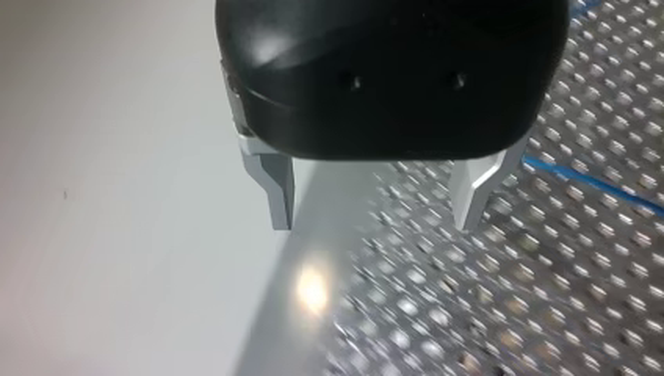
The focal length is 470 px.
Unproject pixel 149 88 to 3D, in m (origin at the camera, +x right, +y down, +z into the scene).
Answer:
(-0.162, -0.098, 0.411)

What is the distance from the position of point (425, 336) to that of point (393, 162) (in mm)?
121

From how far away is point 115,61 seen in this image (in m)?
0.431

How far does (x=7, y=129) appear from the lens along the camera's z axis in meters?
0.419

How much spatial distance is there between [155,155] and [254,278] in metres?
0.136

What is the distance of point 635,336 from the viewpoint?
0.870 ft

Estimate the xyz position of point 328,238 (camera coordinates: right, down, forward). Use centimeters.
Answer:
(-0.6, 2.4, 32.2)

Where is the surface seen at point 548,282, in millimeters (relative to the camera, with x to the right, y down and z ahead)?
(126, 48, 285)

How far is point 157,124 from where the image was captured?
1.283 ft

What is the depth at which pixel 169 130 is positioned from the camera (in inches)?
15.18

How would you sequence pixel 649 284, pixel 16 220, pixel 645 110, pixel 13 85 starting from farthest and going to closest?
pixel 13 85 > pixel 16 220 > pixel 645 110 > pixel 649 284

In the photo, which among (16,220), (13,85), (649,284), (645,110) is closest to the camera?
(649,284)

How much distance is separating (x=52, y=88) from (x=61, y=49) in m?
0.048

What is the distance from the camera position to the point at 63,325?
33.2 centimetres

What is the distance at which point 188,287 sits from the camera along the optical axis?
326 mm

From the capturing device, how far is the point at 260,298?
31.3 cm

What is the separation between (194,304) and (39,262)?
0.438 feet

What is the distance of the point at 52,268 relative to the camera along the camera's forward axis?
13.86 inches

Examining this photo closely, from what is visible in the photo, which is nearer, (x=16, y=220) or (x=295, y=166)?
(x=295, y=166)

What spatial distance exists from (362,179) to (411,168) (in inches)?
1.37

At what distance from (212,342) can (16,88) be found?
1.049ft

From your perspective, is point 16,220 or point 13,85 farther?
point 13,85

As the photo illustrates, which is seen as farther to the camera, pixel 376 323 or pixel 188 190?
pixel 188 190
